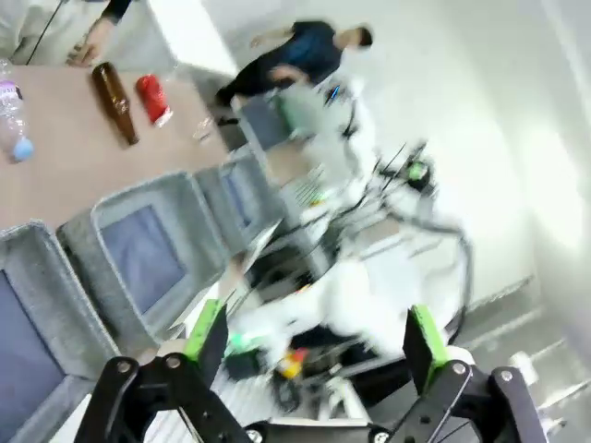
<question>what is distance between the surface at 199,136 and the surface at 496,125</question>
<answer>3.010 m.</answer>
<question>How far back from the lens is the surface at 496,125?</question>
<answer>2.789 m.</answer>
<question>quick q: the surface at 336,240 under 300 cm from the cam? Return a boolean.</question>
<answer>True</answer>
